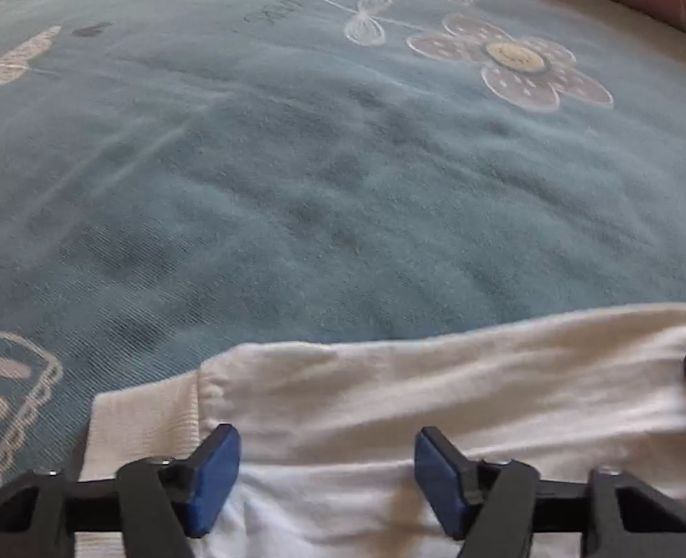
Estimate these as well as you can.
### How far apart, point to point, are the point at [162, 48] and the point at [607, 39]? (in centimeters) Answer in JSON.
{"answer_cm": 45.9}

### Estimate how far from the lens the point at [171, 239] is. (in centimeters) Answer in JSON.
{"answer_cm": 22.8}

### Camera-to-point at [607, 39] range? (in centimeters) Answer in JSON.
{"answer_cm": 47.8}

